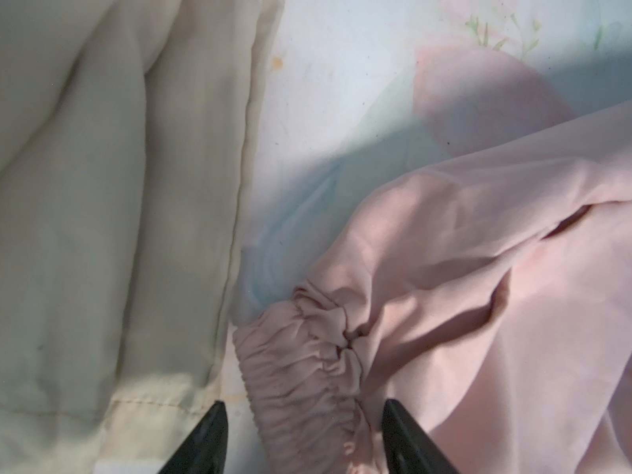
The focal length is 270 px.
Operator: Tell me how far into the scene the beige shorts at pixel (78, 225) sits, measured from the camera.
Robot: 3.4 in
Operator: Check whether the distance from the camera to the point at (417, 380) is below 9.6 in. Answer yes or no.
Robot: Yes
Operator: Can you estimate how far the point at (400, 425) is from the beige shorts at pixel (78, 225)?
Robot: 4.7 in
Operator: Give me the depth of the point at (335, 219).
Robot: 5.3 in
